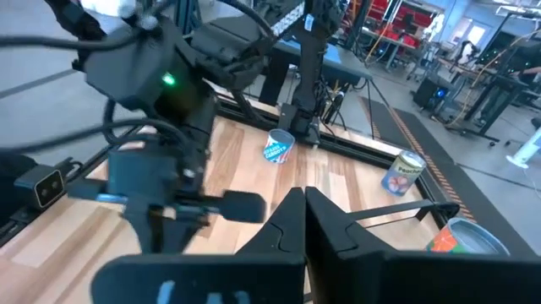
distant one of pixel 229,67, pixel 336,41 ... pixel 336,41
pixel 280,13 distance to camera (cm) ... 37
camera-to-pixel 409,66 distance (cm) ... 555
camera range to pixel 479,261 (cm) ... 4
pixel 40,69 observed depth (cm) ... 239
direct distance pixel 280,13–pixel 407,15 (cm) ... 567
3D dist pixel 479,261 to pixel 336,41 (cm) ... 173
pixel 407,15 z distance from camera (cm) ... 493
